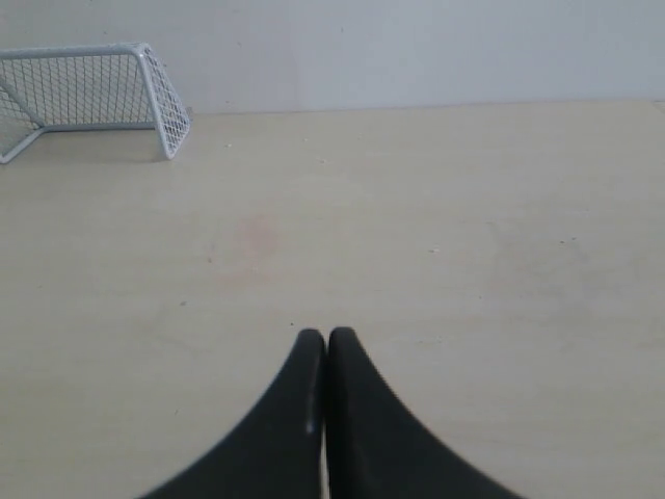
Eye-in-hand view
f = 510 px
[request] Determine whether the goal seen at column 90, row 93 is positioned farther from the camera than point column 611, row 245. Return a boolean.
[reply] true
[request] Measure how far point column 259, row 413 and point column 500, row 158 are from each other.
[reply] 51.6cm
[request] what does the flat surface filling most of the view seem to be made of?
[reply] it looks like pale wood, maybe plywood.
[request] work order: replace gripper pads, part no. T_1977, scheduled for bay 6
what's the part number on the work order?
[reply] it's T_1977
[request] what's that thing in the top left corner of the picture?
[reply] it's a small goal with a white net.
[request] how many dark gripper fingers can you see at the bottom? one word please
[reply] two
